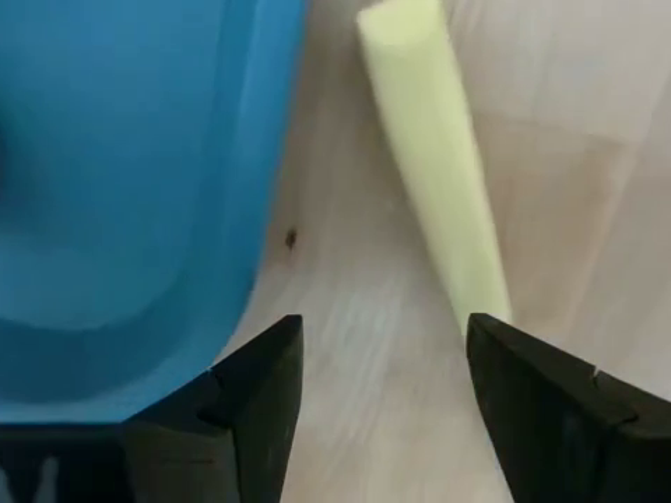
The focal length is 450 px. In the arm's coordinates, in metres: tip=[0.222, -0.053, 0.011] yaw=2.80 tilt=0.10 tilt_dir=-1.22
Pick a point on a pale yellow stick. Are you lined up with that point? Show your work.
Pale yellow stick: at (429, 168)
Going straight down, the gripper lands at: (381, 297)
Error right in the image ≈ 0.010 m
Error up in the image ≈ 0.038 m
Image right, in the arm's axes = (cos(yaw), sin(yaw)) = (cos(2.80), sin(2.80)) = (-0.942, 0.335)
Image up, in the arm's axes = (-sin(yaw), cos(yaw)) = (-0.335, -0.942)
Move = error right · image right + error up · image up = 0.010 · (-0.942, 0.335) + 0.038 · (-0.335, -0.942) = (-0.022, -0.032) m
New position = tip + move = (0.222, -0.053) + (-0.022, -0.032) = (0.200, -0.085) m
Length of the move = √((-0.022)² + (-0.032)²) = 0.039 m
Lined up (within 0.02 m)? 0.039 ≥ 0.02, so no
